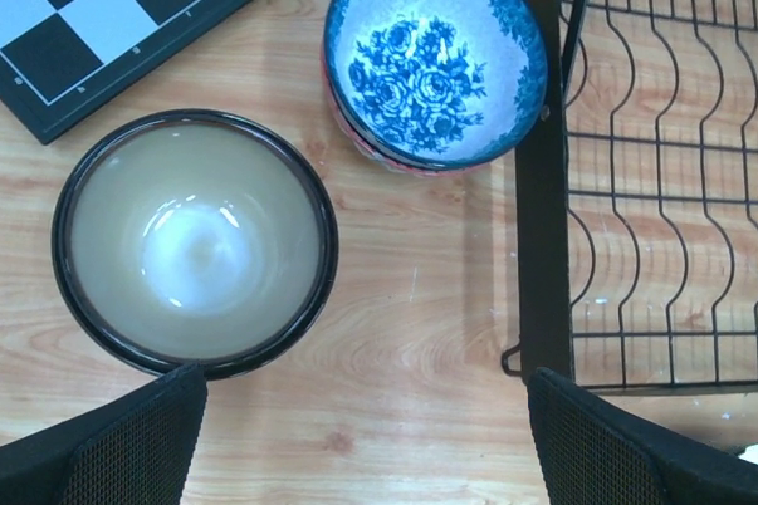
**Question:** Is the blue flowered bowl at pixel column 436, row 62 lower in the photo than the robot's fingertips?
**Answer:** No.

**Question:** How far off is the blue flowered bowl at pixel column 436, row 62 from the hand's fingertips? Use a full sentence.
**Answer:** The blue flowered bowl lies roughly 238 mm from the fingertips.

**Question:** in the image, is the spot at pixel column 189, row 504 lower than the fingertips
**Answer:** Yes.

